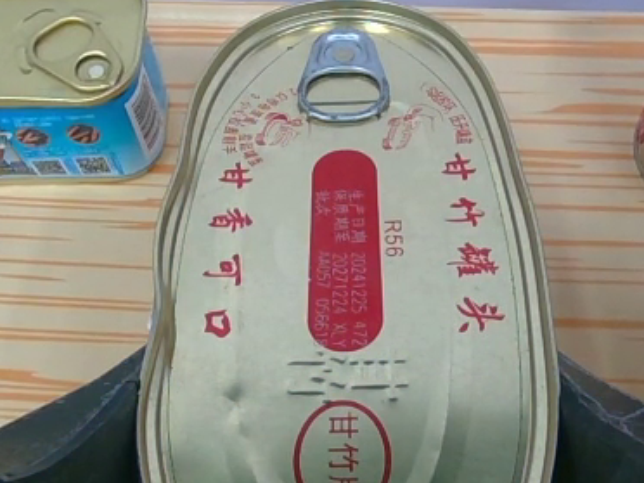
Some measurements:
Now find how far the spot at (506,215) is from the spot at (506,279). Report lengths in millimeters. approx. 13 millimeters
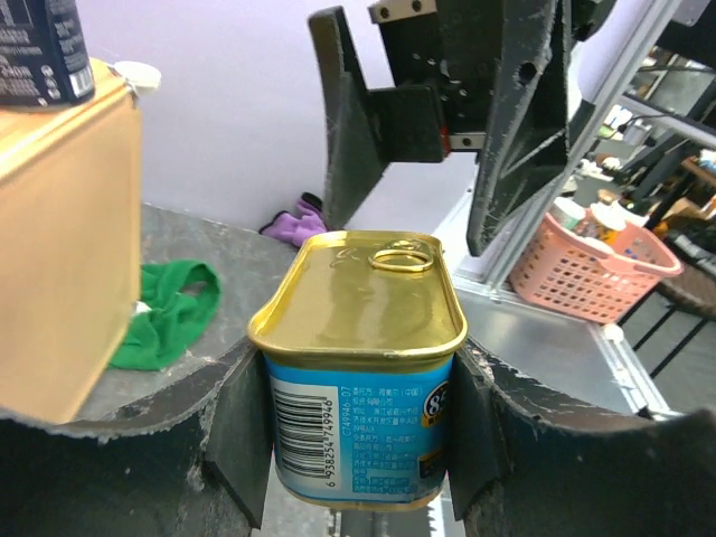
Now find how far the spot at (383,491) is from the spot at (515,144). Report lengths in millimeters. approx. 166 millimeters
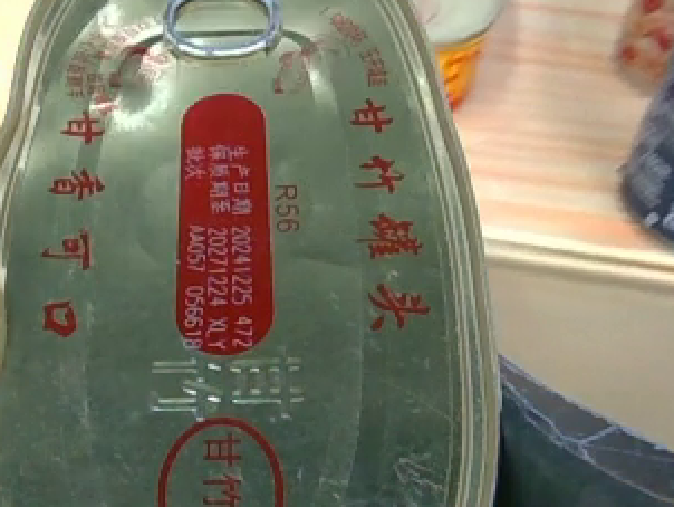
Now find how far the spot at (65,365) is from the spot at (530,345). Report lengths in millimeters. approx. 297 millimeters
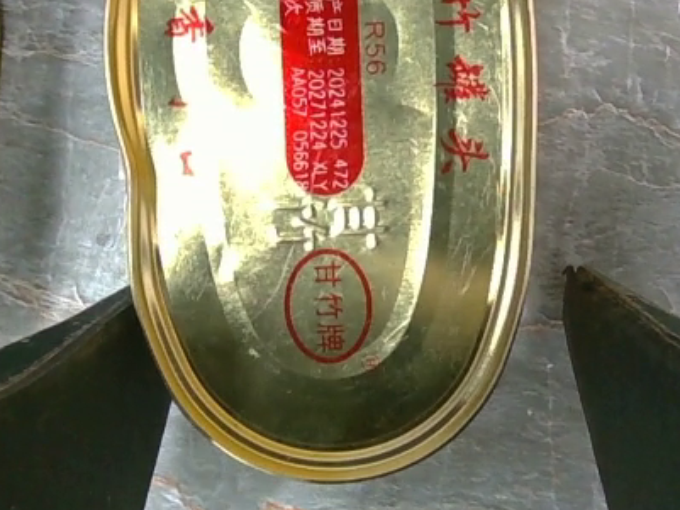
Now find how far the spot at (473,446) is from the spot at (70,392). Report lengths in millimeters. approx. 95 millimeters
